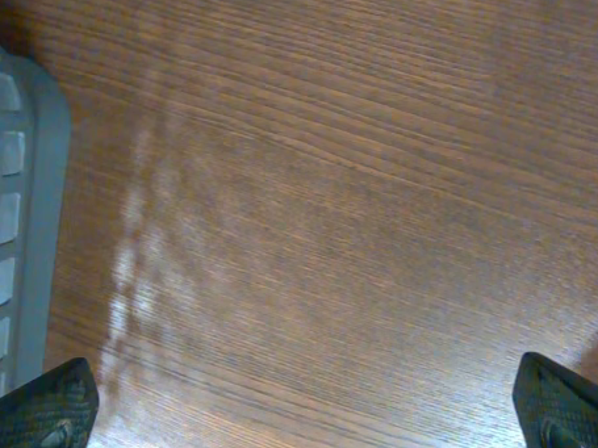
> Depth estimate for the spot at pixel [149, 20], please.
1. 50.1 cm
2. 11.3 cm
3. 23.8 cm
3
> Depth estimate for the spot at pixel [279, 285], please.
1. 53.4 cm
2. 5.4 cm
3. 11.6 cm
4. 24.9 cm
4
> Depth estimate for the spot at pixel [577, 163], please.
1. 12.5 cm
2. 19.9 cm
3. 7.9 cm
2
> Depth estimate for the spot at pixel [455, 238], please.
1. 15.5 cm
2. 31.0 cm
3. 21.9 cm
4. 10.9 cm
3
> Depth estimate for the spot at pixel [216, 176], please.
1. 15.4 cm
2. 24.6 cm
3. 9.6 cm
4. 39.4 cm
2
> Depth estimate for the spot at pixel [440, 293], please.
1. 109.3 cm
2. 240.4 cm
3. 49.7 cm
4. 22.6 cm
4
